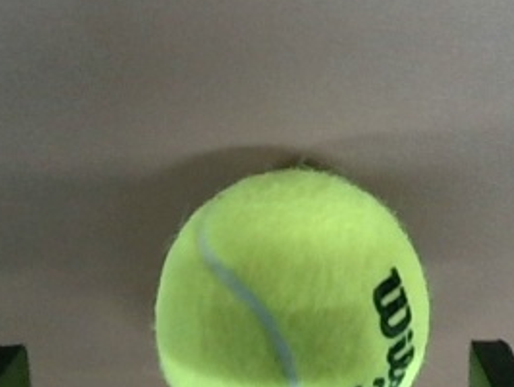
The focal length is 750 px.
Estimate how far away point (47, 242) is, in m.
0.214
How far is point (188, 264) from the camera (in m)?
0.168
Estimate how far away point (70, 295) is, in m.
0.220
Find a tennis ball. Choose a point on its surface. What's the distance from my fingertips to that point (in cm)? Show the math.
Where the fingertips would meet: at (250, 358), depth ~ 16.4 cm
Tennis ball: at (292, 295), depth ~ 15.7 cm
Forward = object depth - fingertip depth = 15.7 - 16.4 = -0.7 cm
Right of the fingertips ~ 0.9 cm
Down from the fingertips ~ -1.6 cm
Distance = sqrt(forward**2 + right**2 + down**2) = sqrt((-0.7)**2 + 0.9**2 + (-1.6)**2) = 2.0 cm
